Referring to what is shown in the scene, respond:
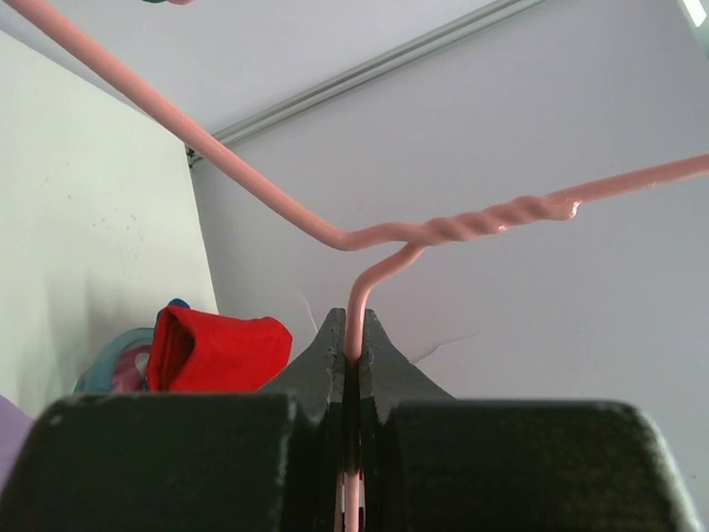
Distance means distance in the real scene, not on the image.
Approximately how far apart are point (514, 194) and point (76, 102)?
2.372 ft

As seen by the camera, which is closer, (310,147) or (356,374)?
(356,374)

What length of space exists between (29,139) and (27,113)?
3.8 centimetres

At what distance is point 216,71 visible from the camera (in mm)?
767

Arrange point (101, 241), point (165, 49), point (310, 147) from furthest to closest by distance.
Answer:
point (310, 147)
point (165, 49)
point (101, 241)

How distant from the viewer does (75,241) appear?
1.862 ft

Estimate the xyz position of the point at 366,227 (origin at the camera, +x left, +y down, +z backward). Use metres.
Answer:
(-0.014, -0.080, -0.834)

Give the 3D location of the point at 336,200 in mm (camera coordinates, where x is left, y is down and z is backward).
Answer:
(44, -137, -860)

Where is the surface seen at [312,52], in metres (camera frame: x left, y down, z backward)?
(0.084, -0.398, -0.791)

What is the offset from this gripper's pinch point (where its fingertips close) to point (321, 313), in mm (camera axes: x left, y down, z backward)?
(69, 66, -686)

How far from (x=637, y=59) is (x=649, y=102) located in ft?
0.272

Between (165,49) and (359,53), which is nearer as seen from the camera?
(165,49)

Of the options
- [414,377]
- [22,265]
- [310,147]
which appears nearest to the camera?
[414,377]

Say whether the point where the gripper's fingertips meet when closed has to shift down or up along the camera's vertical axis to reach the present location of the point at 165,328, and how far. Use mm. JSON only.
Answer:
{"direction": "down", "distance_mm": 51}

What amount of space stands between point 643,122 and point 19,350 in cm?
94.5

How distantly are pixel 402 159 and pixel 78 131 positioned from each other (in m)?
0.538

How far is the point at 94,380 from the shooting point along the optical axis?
17.76 inches

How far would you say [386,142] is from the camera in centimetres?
84.8

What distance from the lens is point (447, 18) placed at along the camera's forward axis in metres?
0.800

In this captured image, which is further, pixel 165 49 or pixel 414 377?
pixel 165 49

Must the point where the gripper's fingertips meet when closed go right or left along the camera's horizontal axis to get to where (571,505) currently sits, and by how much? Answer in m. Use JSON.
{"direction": "right", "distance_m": 0.017}

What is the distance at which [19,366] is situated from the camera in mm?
452

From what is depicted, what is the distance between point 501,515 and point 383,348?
7.7cm

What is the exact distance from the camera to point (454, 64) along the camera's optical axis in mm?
833

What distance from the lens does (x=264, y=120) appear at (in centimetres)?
91.1

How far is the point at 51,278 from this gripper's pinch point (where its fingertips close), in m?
0.521

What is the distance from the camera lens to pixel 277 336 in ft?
2.283
